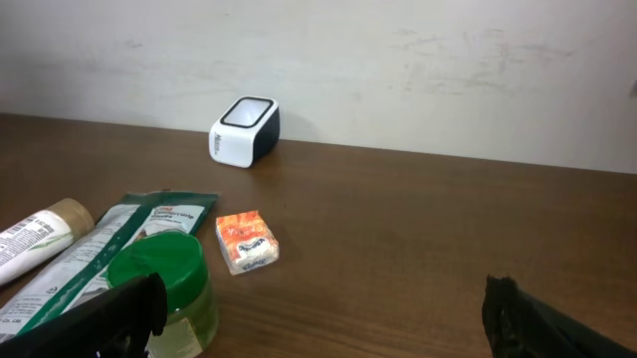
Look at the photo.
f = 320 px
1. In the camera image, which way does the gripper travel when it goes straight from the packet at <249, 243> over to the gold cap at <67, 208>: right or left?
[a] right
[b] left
b
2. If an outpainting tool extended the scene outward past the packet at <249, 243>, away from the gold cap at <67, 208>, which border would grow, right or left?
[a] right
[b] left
a
